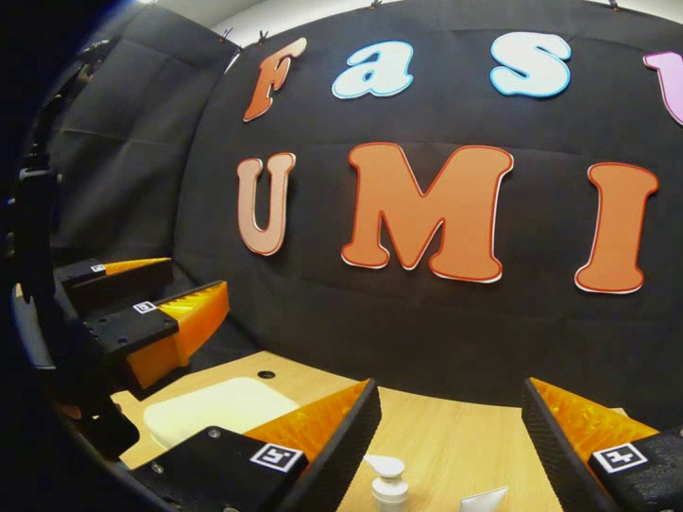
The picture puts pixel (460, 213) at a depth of five hundred twelve millimetres.
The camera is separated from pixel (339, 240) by six hundred fifty-eight millimetres.
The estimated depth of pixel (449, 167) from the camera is five hundred fourteen millimetres.
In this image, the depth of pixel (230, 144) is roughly eight hundred thirty-eight millimetres.
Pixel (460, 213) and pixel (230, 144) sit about seven hundred twenty-six millimetres from each other.
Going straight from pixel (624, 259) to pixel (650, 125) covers three hundred twenty-three millimetres.
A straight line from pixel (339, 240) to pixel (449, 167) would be two hundred eighty-six millimetres long.
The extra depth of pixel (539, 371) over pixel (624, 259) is one hundred eighteen millimetres.
